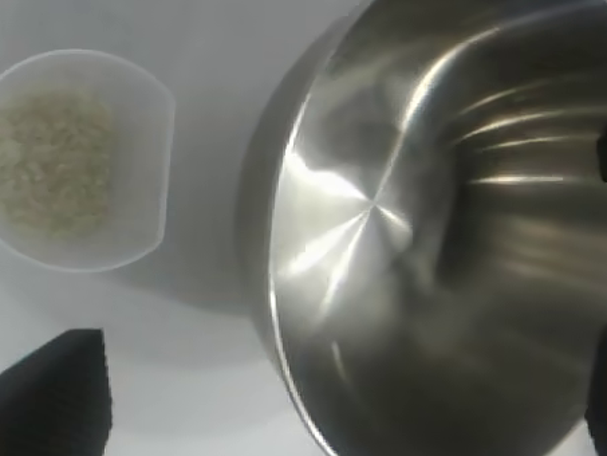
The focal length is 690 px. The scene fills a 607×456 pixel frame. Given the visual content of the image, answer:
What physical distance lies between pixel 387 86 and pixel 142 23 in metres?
0.113

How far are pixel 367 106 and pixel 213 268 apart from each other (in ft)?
0.352

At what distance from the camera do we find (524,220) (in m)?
0.324

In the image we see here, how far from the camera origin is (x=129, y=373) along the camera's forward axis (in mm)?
327

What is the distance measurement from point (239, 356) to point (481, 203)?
5.62 inches

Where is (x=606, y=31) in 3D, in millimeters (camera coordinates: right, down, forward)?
(120, -78, 267)

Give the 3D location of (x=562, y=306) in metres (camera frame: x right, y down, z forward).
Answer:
(0.118, 0.036, 0.309)

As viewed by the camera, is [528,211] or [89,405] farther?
[528,211]

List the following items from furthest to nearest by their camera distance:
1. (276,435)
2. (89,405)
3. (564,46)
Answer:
1. (276,435)
2. (564,46)
3. (89,405)

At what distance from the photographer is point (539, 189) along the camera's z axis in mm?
319

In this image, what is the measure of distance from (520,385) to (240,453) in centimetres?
14.9

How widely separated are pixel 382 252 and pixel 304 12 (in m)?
0.126

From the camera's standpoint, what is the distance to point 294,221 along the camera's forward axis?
32.3 centimetres

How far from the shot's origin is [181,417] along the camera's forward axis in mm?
342

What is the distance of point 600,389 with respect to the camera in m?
0.117

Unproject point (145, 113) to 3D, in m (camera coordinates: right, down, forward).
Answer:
(-0.068, -0.050, 0.308)

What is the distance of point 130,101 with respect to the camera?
11.98 inches

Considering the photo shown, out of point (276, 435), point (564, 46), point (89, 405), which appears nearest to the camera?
point (89, 405)

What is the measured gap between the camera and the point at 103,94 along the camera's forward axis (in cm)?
30.0

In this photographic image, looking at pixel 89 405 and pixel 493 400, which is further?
pixel 493 400

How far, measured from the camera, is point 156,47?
31.9 centimetres

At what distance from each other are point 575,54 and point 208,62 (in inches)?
6.49
